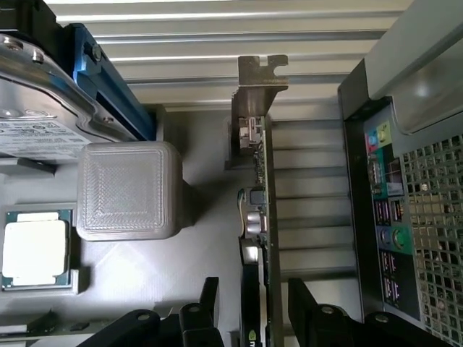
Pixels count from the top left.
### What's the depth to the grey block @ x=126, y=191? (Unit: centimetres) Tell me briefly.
The range from the camera to the grey block @ x=126, y=191 is 7.9 centimetres.

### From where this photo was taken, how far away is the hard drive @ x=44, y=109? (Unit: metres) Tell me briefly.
The hard drive @ x=44, y=109 has a depth from the camera of 0.113 metres.

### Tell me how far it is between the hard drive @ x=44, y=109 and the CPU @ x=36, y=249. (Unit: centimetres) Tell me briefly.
The straight-line distance between the hard drive @ x=44, y=109 and the CPU @ x=36, y=249 is 12.9 centimetres.

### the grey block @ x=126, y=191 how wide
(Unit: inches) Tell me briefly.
A grasp on the grey block @ x=126, y=191 requires a jaw opening of about 1.2 inches.

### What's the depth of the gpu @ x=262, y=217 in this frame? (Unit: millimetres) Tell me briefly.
Along the camera's viewing axis, the gpu @ x=262, y=217 is 143 millimetres out.

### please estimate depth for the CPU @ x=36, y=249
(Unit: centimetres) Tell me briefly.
Measured from the camera, the CPU @ x=36, y=249 is 19.6 centimetres away.

